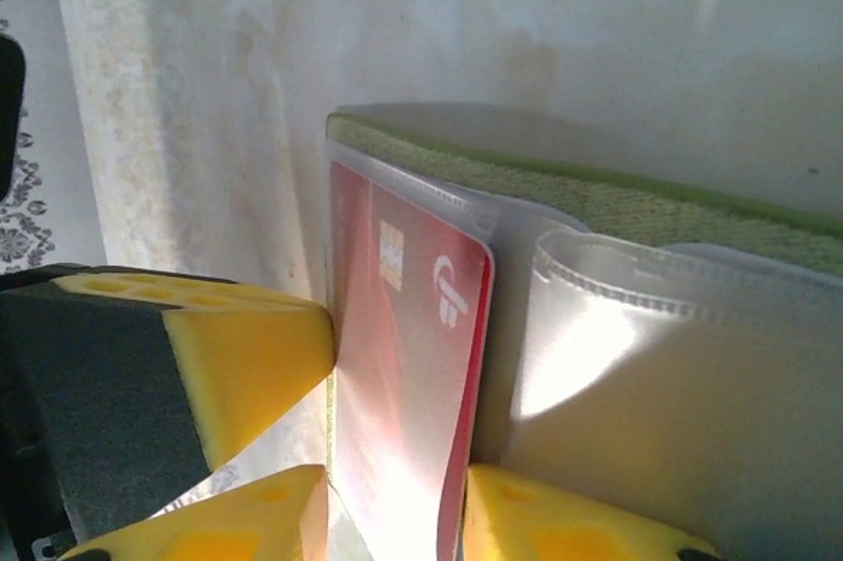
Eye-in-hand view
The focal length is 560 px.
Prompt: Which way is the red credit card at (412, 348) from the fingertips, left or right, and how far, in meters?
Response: 0.003 to the right

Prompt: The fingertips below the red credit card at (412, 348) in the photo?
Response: yes

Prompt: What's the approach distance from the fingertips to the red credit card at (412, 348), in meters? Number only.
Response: 0.017

